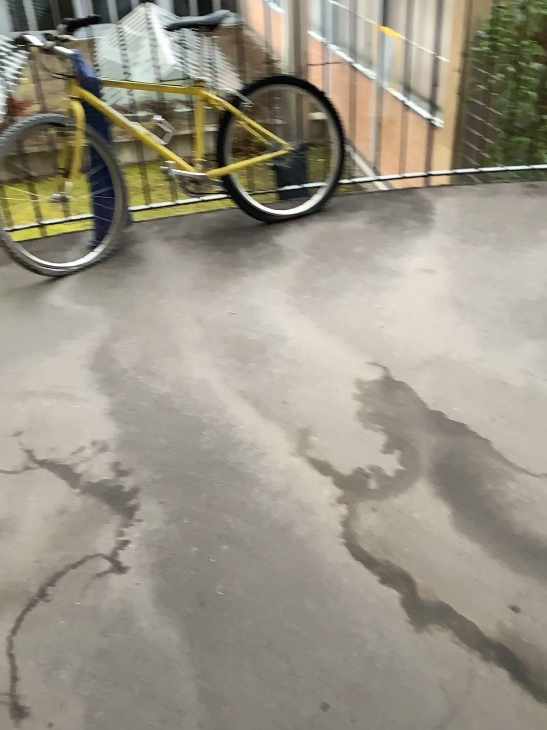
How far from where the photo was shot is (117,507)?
5.91ft

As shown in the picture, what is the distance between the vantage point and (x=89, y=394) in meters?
2.20

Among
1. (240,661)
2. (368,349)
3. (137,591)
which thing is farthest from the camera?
(368,349)

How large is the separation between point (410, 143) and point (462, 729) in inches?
105

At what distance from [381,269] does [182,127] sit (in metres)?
1.06

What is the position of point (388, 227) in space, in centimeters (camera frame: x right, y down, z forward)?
(52, -62, 310)

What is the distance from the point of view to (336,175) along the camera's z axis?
328 cm

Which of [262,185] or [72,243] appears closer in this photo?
[72,243]

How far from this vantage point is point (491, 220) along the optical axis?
3.10 meters

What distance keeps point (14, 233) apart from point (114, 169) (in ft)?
1.76

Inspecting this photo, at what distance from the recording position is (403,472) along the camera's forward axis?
1.86 m

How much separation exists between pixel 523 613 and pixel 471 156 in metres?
2.47

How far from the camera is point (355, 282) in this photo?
2.72 meters

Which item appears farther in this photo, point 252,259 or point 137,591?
point 252,259

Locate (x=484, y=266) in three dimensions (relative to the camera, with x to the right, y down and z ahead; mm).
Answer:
(854, -400, 2771)

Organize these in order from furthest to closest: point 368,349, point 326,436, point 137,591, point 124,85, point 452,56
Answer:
point 452,56, point 124,85, point 368,349, point 326,436, point 137,591

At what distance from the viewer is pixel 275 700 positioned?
1.37 m

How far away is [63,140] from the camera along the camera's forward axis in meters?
2.71

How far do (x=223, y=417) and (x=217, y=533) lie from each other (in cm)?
45

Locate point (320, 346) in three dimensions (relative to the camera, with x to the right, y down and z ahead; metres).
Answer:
(0.16, -0.06, 2.37)

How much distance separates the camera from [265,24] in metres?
2.97

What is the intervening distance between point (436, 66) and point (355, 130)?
0.45m

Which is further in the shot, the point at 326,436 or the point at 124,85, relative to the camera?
the point at 124,85
